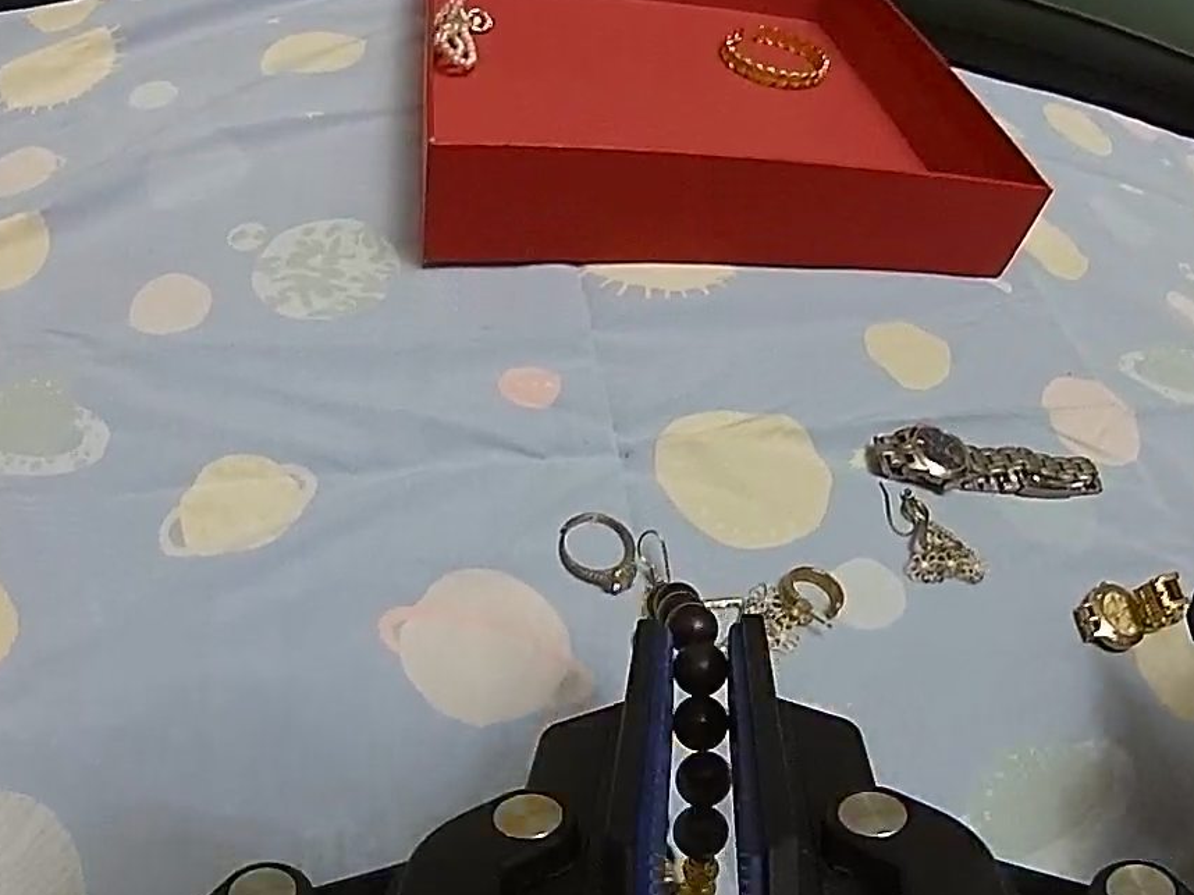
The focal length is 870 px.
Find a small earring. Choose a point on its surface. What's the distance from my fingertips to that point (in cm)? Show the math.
Where the fingertips would meet: pixel (706, 661), depth ≈ 13.1 cm
Small earring: pixel (938, 553), depth ≈ 25.4 cm
Ahead = object depth - fingertip depth = 25.4 - 13.1 = 12.3 cm
Right of the fingertips ≈ 7.0 cm
Down from the fingertips ≈ 0.1 cm
Straight-line distance = sqrt(ahead^2 + right^2 + down^2) = sqrt(12.3^2 + 7.0^2 + 0.1^2) = 14.2 cm
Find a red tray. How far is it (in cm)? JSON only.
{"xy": [590, 163], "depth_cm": 26.1}
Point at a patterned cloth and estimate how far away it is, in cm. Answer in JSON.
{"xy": [73, 528], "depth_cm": 18.7}
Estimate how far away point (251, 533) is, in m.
0.204
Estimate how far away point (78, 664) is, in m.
0.167
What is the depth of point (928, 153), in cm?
39.9
